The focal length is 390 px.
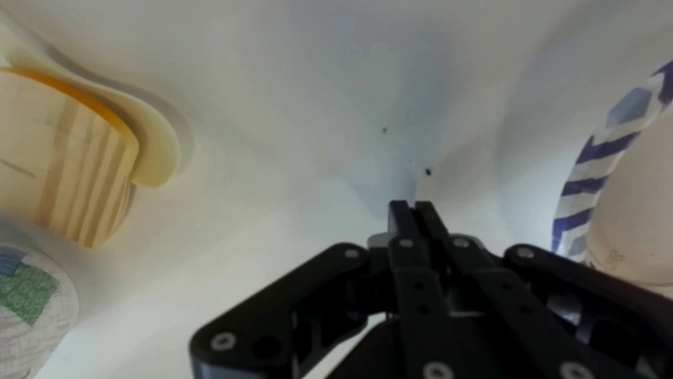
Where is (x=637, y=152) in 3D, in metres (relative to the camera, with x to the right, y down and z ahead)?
(0.130, -0.017, 0.168)

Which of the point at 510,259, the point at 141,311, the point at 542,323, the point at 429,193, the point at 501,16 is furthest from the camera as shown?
the point at 141,311

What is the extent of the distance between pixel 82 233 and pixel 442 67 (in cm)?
17.3

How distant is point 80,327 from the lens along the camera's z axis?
0.202 metres

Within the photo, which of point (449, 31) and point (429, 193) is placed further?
point (429, 193)

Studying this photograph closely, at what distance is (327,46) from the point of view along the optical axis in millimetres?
154

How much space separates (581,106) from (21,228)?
258 mm

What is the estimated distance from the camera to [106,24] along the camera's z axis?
0.151 metres

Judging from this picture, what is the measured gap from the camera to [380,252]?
0.132 metres

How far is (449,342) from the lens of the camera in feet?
0.251

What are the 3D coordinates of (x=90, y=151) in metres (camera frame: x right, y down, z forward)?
(-0.099, -0.016, 0.153)

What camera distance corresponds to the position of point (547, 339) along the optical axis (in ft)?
0.254

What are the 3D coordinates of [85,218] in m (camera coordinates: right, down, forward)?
(-0.111, 0.012, 0.169)

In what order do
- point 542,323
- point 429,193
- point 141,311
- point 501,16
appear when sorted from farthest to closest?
point 141,311 > point 429,193 > point 501,16 > point 542,323

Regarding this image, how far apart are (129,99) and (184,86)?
22 mm

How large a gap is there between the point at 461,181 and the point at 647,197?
85mm

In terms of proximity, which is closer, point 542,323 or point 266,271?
point 542,323

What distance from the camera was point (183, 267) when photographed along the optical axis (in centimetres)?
19.0

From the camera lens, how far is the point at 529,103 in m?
0.163

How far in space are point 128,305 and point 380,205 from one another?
138mm

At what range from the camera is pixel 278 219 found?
7.14 inches
